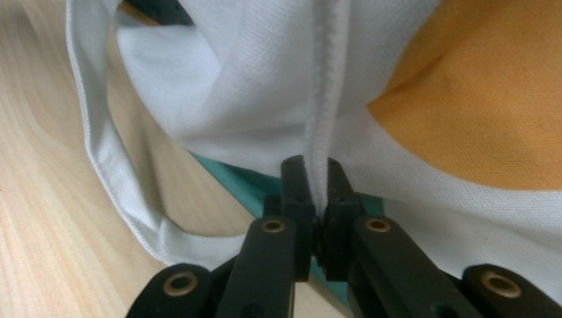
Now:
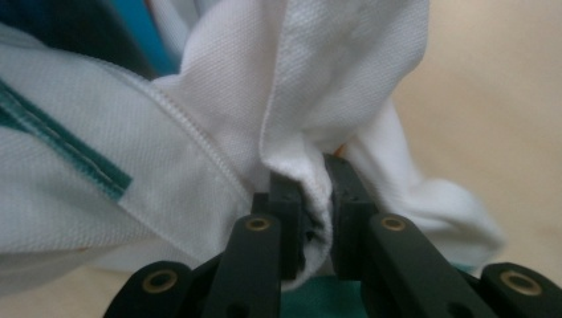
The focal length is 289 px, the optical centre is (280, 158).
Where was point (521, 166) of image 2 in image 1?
out of view
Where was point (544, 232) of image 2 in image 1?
out of view
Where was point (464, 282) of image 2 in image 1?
on the gripper
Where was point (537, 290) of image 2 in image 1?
on the gripper
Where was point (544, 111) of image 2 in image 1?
out of view
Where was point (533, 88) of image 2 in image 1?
out of view
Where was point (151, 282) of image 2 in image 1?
on the gripper
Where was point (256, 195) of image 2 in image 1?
on the gripper
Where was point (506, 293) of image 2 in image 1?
on the gripper
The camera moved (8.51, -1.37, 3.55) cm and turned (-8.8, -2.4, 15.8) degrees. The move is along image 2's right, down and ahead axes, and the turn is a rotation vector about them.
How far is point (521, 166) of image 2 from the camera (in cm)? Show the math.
Same point in image 1: out of view, so can't triangulate
Depth by eye ≈ 13.7 cm
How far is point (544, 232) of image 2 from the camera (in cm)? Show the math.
Same point in image 1: out of view, so can't triangulate
Depth by eye ≈ 12.8 cm
